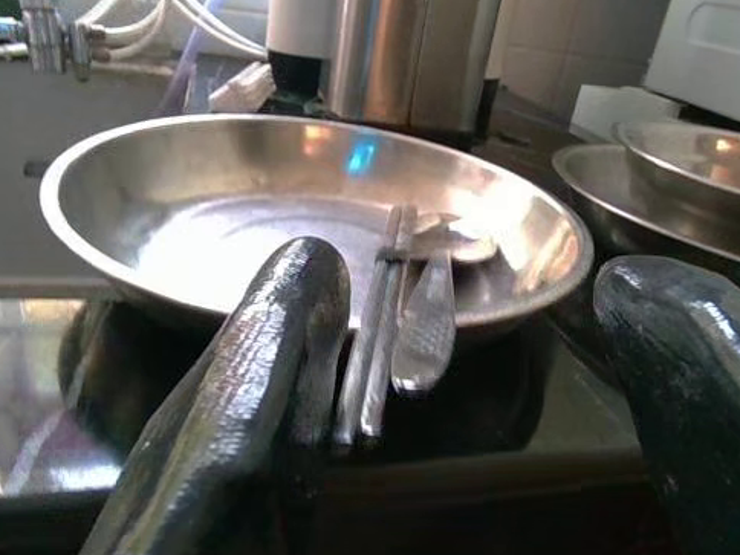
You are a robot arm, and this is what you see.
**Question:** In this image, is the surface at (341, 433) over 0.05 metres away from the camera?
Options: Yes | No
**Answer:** Yes

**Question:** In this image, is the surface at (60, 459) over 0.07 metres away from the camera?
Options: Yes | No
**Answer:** Yes

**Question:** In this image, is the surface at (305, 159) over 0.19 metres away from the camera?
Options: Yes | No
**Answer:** Yes

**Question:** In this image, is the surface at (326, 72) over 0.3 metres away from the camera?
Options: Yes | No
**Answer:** Yes

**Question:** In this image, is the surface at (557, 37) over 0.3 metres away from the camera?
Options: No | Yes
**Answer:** Yes

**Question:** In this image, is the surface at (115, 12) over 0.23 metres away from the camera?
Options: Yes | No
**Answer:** Yes

